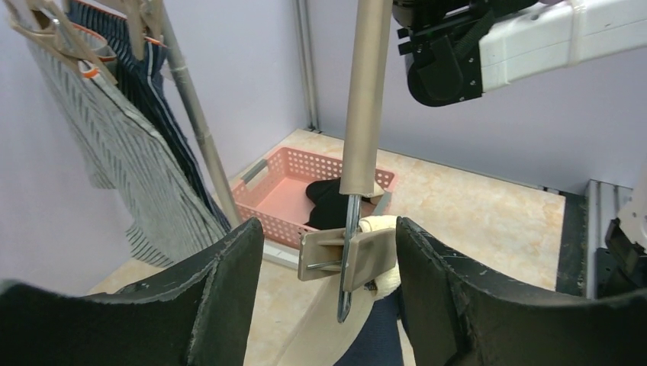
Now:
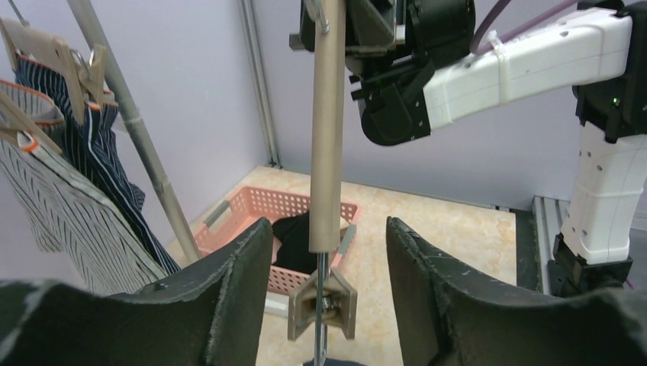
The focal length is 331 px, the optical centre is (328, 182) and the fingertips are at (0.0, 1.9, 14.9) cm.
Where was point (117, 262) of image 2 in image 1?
[162, 195]
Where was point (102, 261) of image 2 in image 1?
[149, 194]
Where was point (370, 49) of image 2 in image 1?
out of view
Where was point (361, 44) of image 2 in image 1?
out of view
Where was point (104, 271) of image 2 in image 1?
[150, 203]
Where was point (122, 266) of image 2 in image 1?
[167, 199]
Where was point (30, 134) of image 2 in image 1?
[90, 62]
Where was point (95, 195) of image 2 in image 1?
[146, 126]
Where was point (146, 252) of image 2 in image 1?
[190, 186]
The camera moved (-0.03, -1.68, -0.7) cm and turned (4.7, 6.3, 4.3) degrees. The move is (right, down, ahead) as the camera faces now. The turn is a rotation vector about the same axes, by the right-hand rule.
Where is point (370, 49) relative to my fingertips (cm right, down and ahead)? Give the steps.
In image 1: out of view, so can't triangulate
Estimated depth ≈ 21.1 cm
Right of the camera = (x − centre x) × depth ÷ focal length = (370 − 328) × 21.1 ÷ 331 = 2.7 cm
Down from the camera = (y − centre y) × depth ÷ focal length = (49 − 182) × 21.1 ÷ 331 = -8.5 cm
From the fingertips = (right, down, depth) − fingertips = (2.7, -8.5, 21.1) − (0.0, 1.9, 14.9) = (2.7, -10.4, 6.2) cm
Between the fingers? no
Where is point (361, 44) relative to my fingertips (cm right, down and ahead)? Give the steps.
In image 1: out of view, so can't triangulate
Estimated depth ≈ 20.2 cm
Right of the camera = (x − centre x) × depth ÷ focal length = (361 − 328) × 20.2 ÷ 331 = 2.0 cm
Down from the camera = (y − centre y) × depth ÷ focal length = (44 − 182) × 20.2 ÷ 331 = -8.4 cm
From the fingertips = (right, down, depth) − fingertips = (2.0, -8.4, 20.2) − (0.0, 1.9, 14.9) = (2.0, -10.3, 5.3) cm
Between the fingers? no
